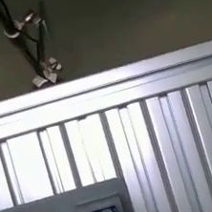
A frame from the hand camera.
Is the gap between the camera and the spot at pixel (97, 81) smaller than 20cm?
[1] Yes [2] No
2
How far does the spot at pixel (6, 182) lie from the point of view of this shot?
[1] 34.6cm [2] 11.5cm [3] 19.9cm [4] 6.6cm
1
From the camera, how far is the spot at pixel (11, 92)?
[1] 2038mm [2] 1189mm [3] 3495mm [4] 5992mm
2
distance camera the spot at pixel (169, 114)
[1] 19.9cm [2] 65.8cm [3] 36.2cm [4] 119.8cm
3
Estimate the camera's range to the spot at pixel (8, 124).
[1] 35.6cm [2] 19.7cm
1
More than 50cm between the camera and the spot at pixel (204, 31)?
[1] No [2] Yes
2
